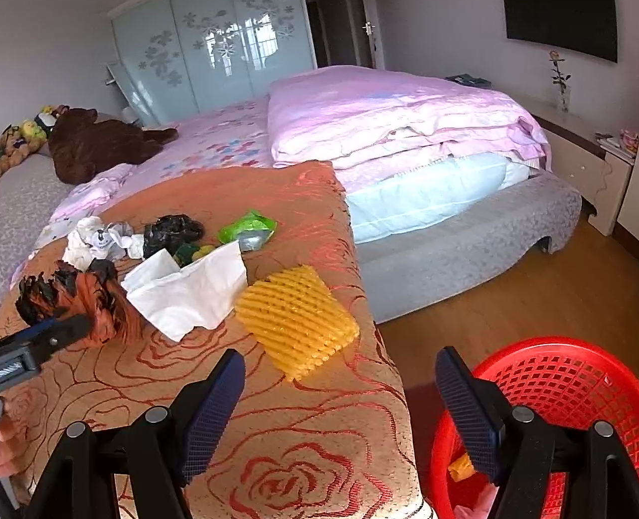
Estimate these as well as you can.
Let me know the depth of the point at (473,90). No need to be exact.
0.83 m.
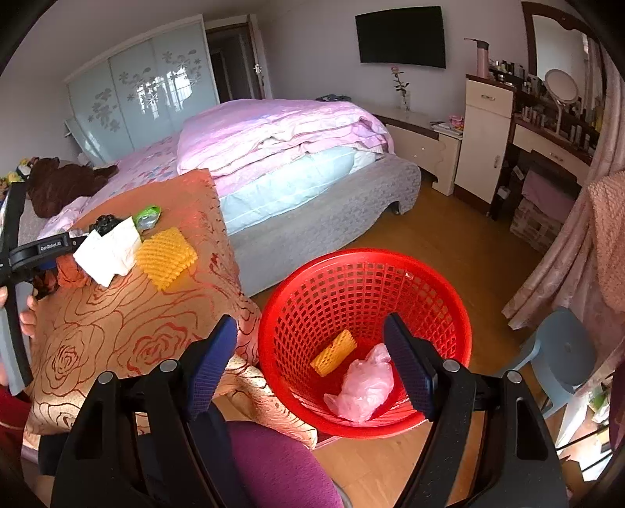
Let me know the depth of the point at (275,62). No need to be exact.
2.86 m.
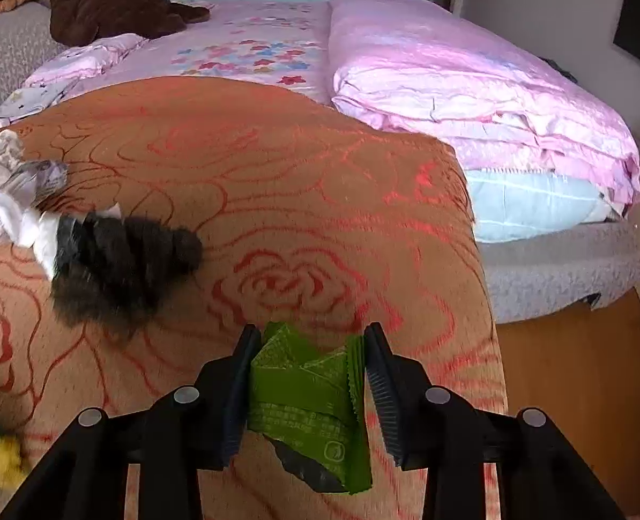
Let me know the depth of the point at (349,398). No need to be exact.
0.09 m.
